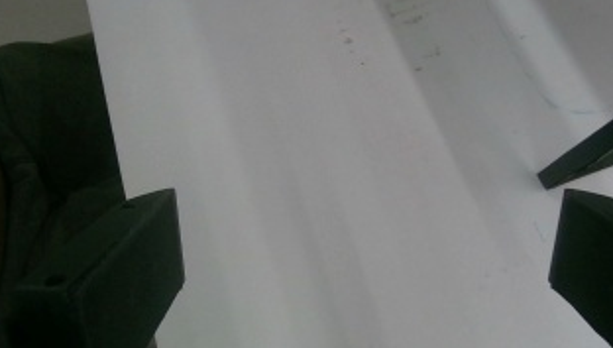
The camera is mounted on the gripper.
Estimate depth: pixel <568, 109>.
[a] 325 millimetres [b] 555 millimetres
[a] 325 millimetres
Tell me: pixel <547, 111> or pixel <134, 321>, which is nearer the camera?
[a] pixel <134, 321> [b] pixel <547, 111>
[a] pixel <134, 321>
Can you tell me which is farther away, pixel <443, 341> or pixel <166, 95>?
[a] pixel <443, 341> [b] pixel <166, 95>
[b] pixel <166, 95>
